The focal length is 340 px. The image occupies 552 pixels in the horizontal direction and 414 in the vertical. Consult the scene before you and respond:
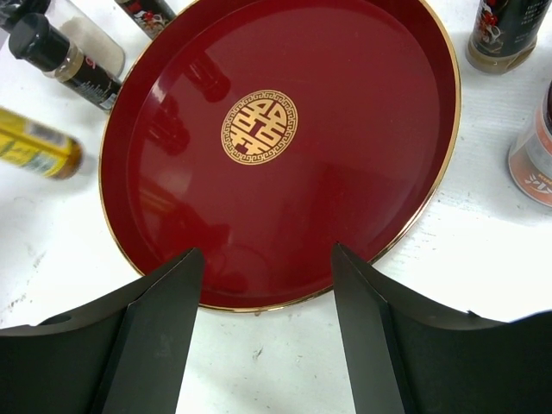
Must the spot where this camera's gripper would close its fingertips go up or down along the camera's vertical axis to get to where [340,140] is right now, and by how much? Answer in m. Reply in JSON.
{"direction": "up", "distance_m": 0.072}

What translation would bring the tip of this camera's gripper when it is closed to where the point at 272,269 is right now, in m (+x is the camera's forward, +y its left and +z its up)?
(0.099, -0.001, -0.024)

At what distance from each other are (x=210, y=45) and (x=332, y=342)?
11.61 inches

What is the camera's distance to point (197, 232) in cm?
28.1

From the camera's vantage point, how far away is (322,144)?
261 millimetres

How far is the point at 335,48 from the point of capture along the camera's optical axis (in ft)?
0.93

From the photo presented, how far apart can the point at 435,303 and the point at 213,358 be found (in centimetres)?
20.8

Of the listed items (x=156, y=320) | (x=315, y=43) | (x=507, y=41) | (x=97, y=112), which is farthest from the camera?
(x=97, y=112)

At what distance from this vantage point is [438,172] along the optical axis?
0.20 meters

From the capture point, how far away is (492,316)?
19.7 centimetres

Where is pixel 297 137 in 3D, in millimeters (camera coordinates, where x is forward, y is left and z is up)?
(271, -16, 58)

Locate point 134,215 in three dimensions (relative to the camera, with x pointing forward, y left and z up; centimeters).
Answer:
(30.8, 13.1, -0.5)

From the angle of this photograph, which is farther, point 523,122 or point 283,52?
point 283,52

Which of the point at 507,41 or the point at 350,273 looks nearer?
the point at 350,273

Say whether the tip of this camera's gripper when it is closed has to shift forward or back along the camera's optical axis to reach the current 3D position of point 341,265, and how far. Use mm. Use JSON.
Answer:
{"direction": "back", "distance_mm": 23}

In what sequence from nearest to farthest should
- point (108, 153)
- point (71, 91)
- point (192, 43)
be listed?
point (108, 153)
point (192, 43)
point (71, 91)

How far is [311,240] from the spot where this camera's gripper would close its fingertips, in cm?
9.9

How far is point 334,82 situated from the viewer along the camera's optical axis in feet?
0.89

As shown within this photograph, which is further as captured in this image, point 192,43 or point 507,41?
point 192,43

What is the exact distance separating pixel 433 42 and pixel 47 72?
0.31 meters

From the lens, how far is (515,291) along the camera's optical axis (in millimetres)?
196

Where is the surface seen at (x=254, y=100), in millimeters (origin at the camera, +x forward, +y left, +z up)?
(297, 21, 96)

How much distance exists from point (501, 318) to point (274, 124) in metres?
0.21

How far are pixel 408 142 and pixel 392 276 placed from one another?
0.306 feet

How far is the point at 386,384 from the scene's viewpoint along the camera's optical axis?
7.6cm

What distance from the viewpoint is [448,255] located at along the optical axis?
0.21 meters

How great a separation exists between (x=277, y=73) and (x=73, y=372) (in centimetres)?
28.2
